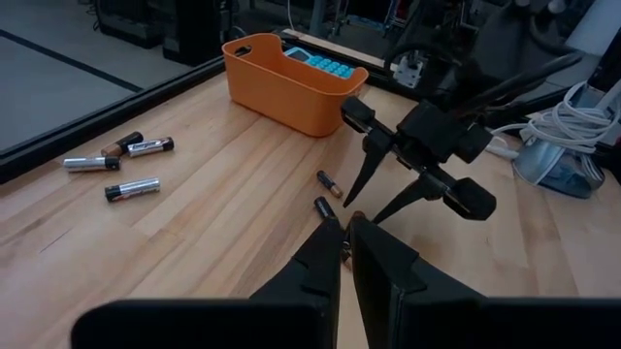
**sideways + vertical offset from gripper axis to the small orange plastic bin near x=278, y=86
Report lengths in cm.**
The horizontal and vertical correction to target the small orange plastic bin is 5.8cm to the left and 2.5cm up.

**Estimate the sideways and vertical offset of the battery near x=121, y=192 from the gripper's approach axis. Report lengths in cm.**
To line the gripper up with the battery near x=121, y=192 in its own frame, it should move 19.9cm to the left and 6.4cm down.

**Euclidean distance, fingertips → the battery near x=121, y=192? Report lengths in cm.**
The straight-line distance between the gripper tips and the battery near x=121, y=192 is 28.0cm.

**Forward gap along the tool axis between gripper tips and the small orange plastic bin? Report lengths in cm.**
In the gripper's forward direction, the gap from the tips to the small orange plastic bin measures 35.3cm.

